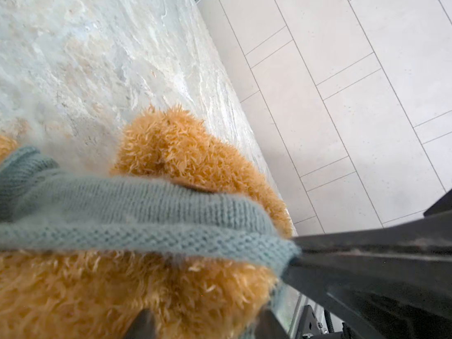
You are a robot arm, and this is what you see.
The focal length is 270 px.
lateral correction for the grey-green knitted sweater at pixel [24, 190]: Left
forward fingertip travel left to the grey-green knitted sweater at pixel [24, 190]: 0.060m
